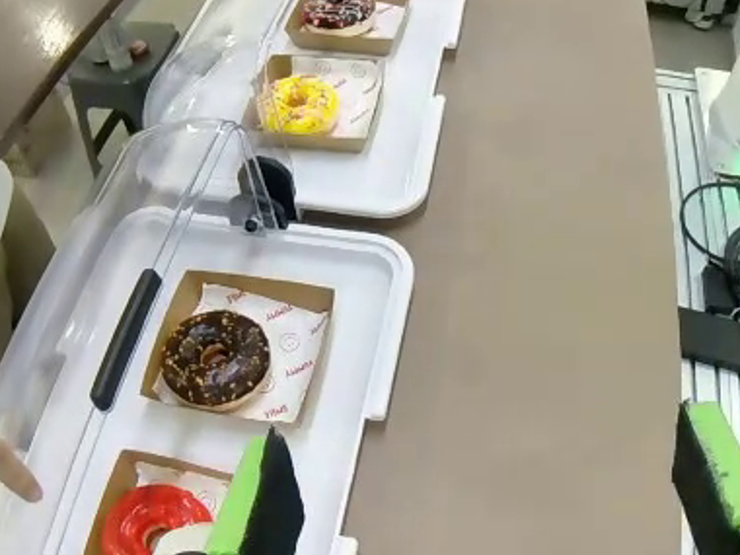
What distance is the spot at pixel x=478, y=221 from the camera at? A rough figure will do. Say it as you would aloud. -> Sixty-nine centimetres
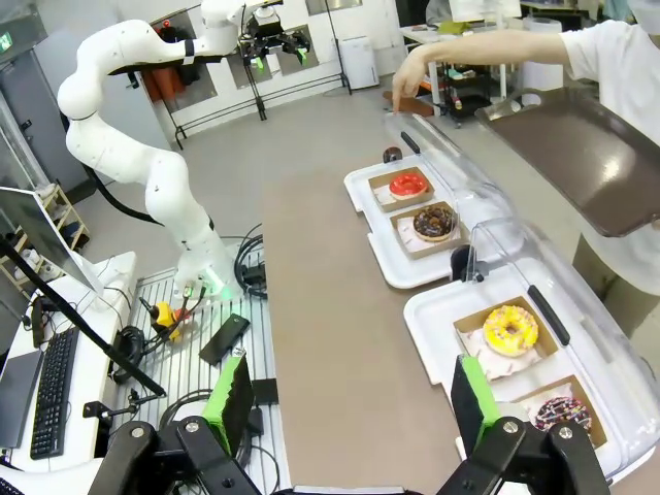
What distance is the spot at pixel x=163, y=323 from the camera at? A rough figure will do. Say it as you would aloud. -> Ninety-two centimetres
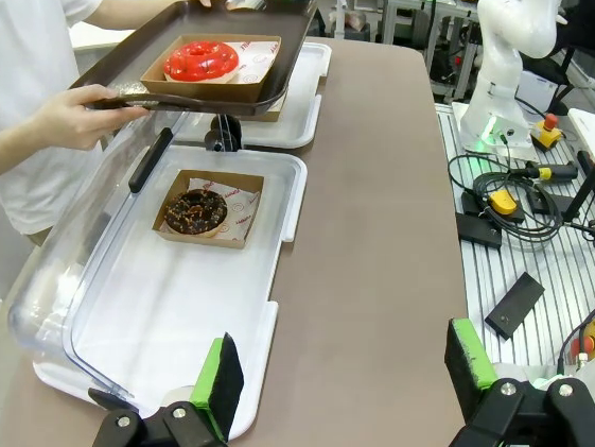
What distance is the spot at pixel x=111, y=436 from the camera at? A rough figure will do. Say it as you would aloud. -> Eight centimetres
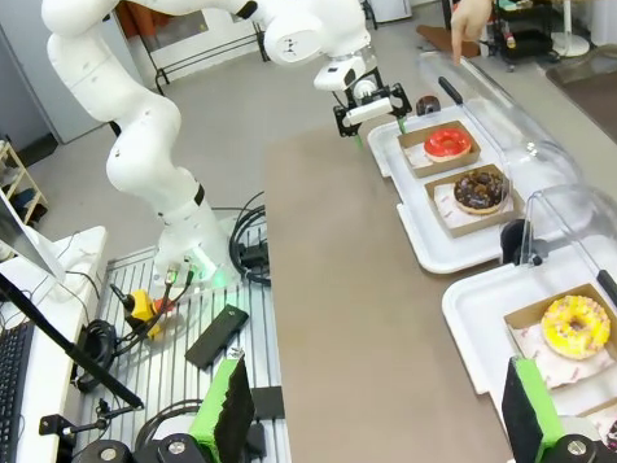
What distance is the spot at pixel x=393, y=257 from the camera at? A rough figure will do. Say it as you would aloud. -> Seventy-seven centimetres
